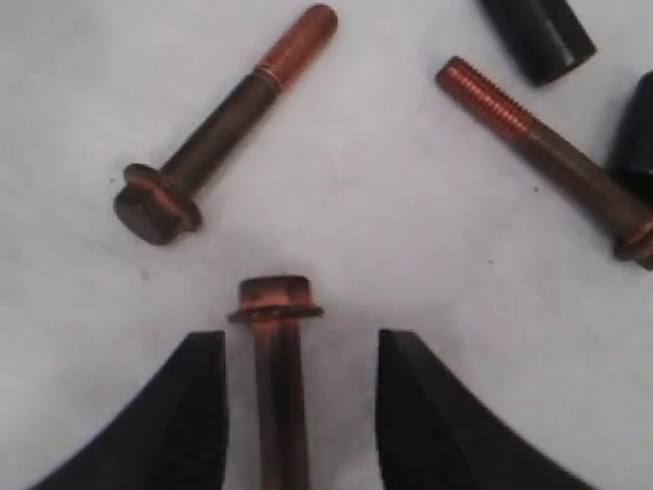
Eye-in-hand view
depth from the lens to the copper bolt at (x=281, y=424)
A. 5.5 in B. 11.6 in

A. 5.5 in

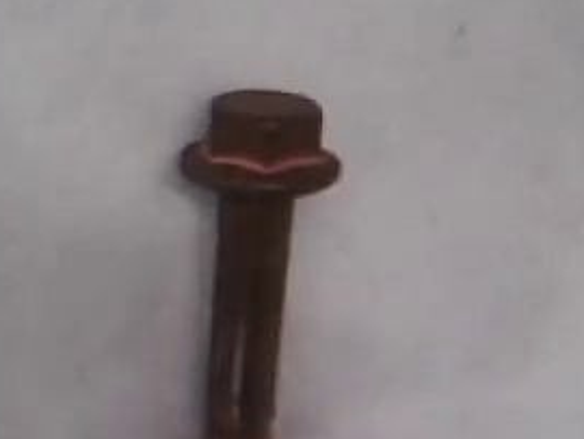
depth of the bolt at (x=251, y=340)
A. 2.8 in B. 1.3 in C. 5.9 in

C. 5.9 in

